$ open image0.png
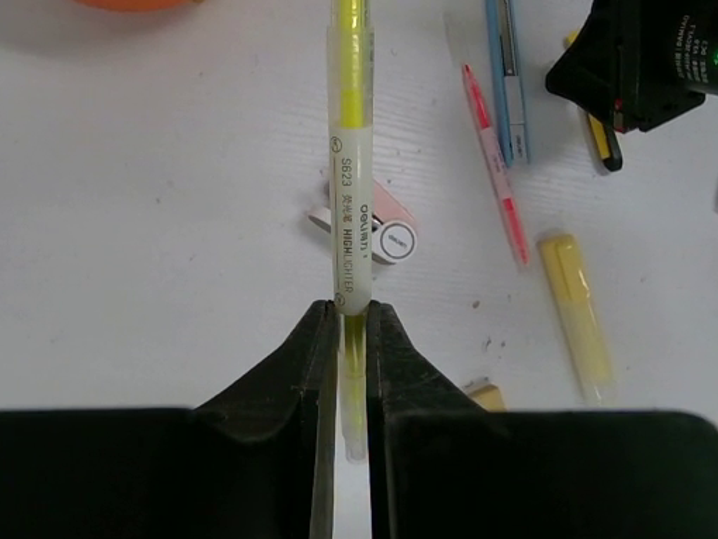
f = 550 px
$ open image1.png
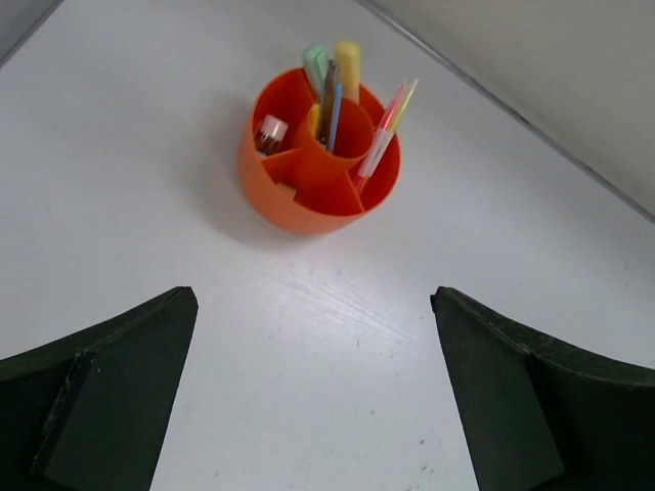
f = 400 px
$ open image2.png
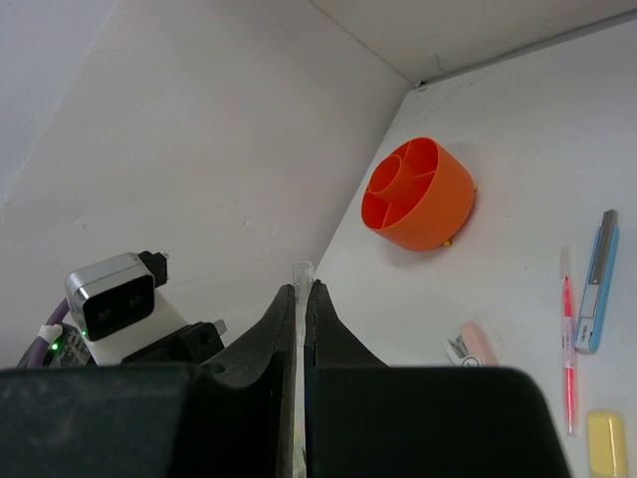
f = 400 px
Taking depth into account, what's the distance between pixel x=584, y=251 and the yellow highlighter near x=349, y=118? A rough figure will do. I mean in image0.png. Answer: distance from pixel x=584, y=251 to the yellow highlighter near x=349, y=118 is roughly 30 cm
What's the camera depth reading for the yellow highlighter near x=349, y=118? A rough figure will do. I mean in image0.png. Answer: The distance from the camera to the yellow highlighter near x=349, y=118 is 12 cm.
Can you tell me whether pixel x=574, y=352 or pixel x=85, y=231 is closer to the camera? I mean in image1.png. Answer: Between pixel x=574, y=352 and pixel x=85, y=231, the one that comes first in depth is pixel x=574, y=352.
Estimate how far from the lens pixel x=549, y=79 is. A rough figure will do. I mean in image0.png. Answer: Pixel x=549, y=79 sits 36 cm from the camera.
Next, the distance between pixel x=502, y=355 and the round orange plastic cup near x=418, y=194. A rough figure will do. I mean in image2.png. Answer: Between pixel x=502, y=355 and the round orange plastic cup near x=418, y=194, the distance is 22 cm.
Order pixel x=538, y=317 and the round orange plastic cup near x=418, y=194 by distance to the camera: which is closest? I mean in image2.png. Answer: Pixel x=538, y=317 and the round orange plastic cup near x=418, y=194 differ in depth, and the closer of them is pixel x=538, y=317.
